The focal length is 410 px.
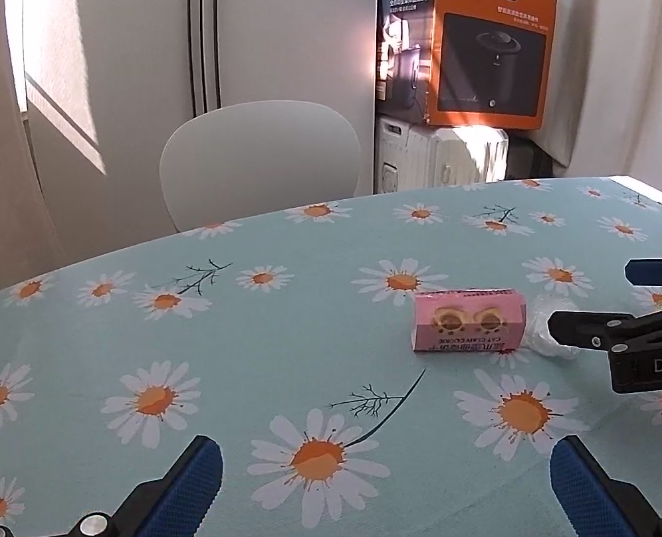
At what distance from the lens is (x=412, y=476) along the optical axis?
0.156 meters

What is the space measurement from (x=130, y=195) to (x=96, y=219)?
12.1 cm

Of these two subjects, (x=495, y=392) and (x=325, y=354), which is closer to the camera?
(x=495, y=392)

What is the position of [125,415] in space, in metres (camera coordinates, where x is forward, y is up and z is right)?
(0.191, -0.074, -0.114)

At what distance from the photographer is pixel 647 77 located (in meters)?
0.734

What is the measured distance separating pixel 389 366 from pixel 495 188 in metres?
0.354

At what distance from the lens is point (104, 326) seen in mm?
262

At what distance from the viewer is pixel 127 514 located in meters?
0.070

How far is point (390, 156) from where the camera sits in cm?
120.2

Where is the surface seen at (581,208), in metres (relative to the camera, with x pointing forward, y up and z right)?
(0.435, 0.085, 0.303)

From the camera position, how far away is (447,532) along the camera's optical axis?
0.130 m

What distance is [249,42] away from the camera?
95.1 centimetres

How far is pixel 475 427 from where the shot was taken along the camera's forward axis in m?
0.176

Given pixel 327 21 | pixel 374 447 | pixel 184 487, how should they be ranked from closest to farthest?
pixel 184 487
pixel 374 447
pixel 327 21

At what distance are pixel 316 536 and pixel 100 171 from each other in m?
1.098

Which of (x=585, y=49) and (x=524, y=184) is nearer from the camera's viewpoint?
(x=524, y=184)

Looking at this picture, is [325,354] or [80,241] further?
[80,241]

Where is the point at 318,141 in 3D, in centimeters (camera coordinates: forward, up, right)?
(77.5, 24.9, -2.9)

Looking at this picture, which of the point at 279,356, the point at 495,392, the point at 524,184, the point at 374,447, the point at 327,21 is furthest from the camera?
the point at 327,21

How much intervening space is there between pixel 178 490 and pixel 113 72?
1.094 m

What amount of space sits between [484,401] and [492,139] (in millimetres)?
1008

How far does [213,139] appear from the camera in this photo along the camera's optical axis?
28.26 inches

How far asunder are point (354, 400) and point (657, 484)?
0.532 ft
